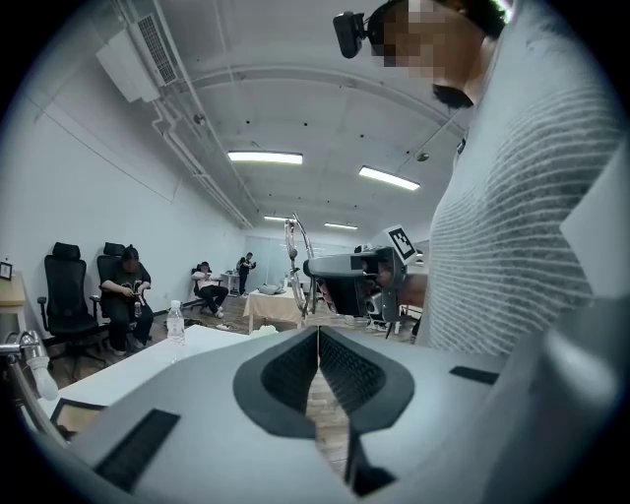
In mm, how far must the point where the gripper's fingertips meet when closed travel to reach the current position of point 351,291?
132

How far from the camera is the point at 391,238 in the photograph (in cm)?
22.6

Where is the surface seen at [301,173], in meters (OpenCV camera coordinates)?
(-0.303, -2.057, 3.661)

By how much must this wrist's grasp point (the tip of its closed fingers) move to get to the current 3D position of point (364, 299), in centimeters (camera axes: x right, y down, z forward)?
(7.5, 2.5, 11.5)

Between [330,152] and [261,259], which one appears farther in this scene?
[261,259]

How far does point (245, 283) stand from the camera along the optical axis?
17.679 feet

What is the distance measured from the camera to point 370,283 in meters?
0.23

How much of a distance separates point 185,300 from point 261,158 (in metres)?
3.33

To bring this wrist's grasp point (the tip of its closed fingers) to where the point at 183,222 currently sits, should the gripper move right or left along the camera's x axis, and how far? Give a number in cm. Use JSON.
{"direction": "left", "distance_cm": 276.0}

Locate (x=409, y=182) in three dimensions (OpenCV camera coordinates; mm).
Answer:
(1697, -1219, 2226)

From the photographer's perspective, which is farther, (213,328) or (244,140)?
(244,140)

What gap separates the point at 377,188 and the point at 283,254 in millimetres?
4004

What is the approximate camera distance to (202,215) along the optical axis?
3159 mm

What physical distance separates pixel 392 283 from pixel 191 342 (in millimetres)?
839

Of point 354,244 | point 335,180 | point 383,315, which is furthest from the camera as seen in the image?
point 354,244

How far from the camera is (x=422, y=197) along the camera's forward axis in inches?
146.99

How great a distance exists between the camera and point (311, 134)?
2376mm

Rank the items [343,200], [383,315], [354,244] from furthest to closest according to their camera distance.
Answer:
1. [354,244]
2. [343,200]
3. [383,315]

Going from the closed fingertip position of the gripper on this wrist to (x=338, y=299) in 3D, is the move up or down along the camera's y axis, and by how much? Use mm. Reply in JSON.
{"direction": "down", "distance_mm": 27}

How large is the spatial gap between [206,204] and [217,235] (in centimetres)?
103.7

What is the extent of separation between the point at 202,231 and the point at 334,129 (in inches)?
148.10

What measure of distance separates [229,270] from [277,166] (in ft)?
12.49

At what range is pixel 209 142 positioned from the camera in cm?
201.5

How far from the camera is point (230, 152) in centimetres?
188.1

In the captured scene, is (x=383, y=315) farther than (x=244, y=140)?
No

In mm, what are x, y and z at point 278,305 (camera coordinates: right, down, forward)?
(-489, 761, 1973)

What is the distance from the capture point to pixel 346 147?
8.554ft
